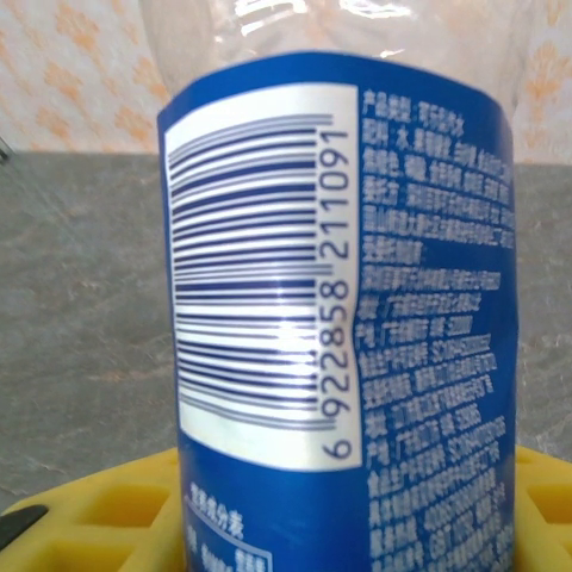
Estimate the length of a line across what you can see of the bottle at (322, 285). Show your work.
True size ≈ 4.8 cm
Endpoints: (169, 285), (515, 285)
Apparent size = 515 − 169 = 346 px
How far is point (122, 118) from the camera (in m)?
0.610
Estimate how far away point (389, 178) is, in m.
0.054
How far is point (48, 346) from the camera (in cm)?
45.6
